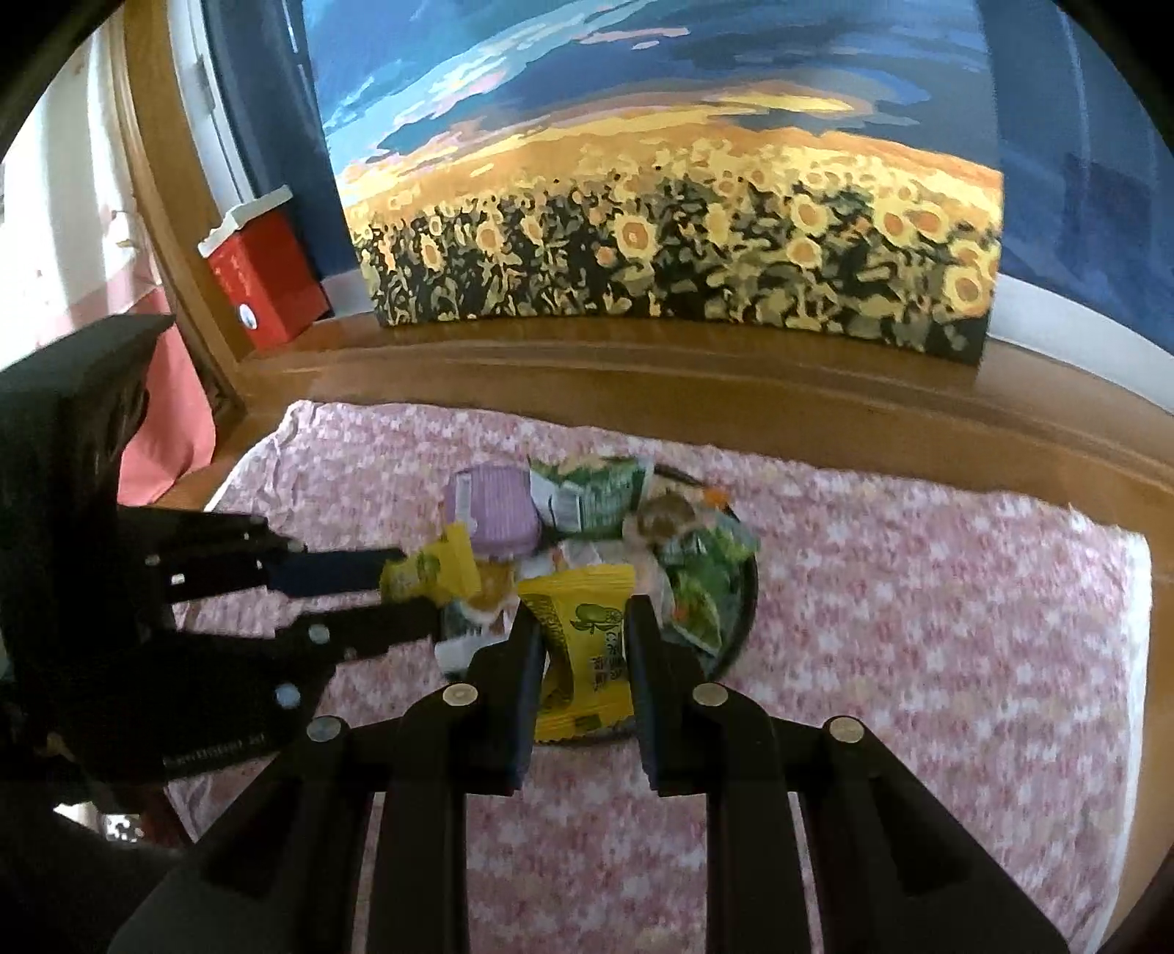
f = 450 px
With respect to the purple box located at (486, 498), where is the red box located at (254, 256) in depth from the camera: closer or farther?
farther

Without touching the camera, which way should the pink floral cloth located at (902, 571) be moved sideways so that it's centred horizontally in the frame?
left

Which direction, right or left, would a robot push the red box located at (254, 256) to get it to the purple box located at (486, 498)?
right

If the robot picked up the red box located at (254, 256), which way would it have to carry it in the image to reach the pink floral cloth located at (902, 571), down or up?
down

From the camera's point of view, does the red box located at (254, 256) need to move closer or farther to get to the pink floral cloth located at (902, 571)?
closer

